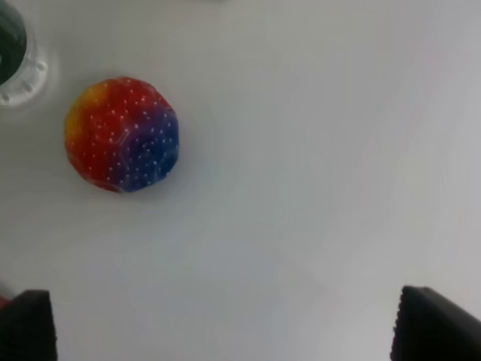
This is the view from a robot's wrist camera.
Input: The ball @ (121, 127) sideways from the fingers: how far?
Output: Approximately 56 mm left.
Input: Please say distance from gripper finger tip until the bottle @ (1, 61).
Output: My estimate: 239 mm.
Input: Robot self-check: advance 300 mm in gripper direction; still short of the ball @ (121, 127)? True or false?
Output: False.
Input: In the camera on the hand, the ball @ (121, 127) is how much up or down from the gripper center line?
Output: Offset is 8 mm up.
